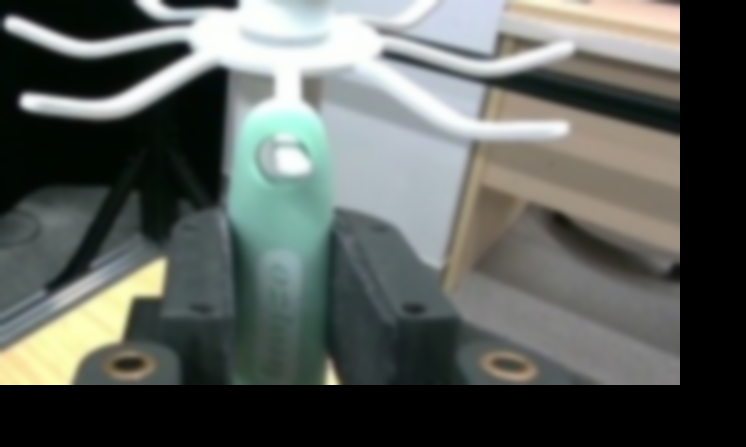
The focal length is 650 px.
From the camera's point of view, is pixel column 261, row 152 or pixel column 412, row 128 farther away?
Pixel column 412, row 128
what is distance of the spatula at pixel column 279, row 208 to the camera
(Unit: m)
Approx. 0.09 m
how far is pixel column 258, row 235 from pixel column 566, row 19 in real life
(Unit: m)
Approx. 1.36 m
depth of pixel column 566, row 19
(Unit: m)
Approx. 1.34 m
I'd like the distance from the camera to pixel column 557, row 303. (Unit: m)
Approx. 1.77 m
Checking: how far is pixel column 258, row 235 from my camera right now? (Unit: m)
Approx. 0.09 m
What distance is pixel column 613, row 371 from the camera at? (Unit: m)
Approx. 1.57 m
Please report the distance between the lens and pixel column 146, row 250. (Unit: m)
Approx. 1.77 m
